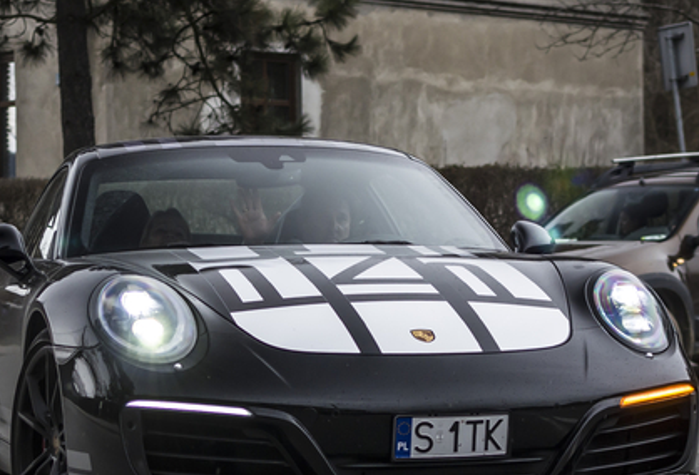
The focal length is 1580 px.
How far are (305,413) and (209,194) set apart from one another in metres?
1.64

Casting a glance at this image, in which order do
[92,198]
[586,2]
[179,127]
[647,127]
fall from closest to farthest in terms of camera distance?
[92,198], [179,127], [586,2], [647,127]

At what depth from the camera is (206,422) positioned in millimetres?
4367

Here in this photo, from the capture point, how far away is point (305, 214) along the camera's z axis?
5.74 meters

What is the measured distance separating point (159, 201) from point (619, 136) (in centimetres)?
2239

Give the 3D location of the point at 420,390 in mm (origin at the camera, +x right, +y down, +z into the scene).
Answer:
(198, 427, 4413)

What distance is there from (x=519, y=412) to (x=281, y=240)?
1.44 m

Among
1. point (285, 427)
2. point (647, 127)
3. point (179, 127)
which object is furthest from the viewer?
point (647, 127)

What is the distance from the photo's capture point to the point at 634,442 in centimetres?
471

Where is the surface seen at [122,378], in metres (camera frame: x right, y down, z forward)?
(-0.63, 0.40, 4.45)

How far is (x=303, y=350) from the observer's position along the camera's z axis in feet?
14.6

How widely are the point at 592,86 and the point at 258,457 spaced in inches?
915

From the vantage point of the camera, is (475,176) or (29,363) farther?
(475,176)

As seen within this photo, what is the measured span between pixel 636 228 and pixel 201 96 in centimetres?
601

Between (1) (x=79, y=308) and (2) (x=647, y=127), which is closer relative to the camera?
(1) (x=79, y=308)

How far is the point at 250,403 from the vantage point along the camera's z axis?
4.36 metres

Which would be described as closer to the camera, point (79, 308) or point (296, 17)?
point (79, 308)

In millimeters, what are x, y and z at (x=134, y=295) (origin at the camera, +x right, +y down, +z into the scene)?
(-634, 170, 4690)

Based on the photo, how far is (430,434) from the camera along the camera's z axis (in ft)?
14.5

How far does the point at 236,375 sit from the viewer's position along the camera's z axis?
4.40 m

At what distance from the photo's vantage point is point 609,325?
4.86m

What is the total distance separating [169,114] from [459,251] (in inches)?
474

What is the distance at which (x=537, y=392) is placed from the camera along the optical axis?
14.8 ft
